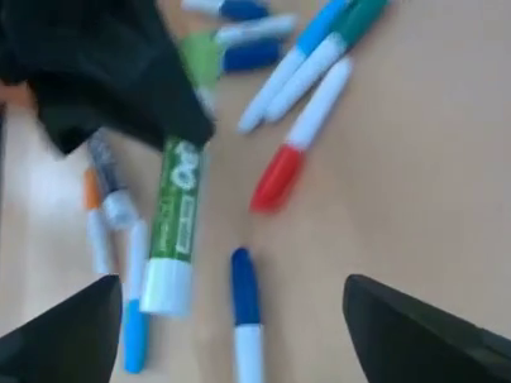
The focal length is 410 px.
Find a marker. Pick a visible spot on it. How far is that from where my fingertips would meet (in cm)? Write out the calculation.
Where the fingertips would meet: pixel (239, 295), depth ≈ 10.9 cm
Marker: pixel (282, 171), depth ≈ 20.1 cm
Ahead = object depth - fingertip depth = 20.1 - 10.9 = 9.2 cm
Right of the fingertips ≈ 3.0 cm
Down from the fingertips ≈ -4.5 cm
Total distance = √(ahead² + right² + down²) = √(9.2² + 3.0² + (-4.5)²) = 10.7 cm
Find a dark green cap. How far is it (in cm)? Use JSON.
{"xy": [356, 20], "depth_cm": 20.6}
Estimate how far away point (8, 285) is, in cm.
33.1
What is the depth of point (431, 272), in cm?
15.8
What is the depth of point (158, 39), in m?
0.154
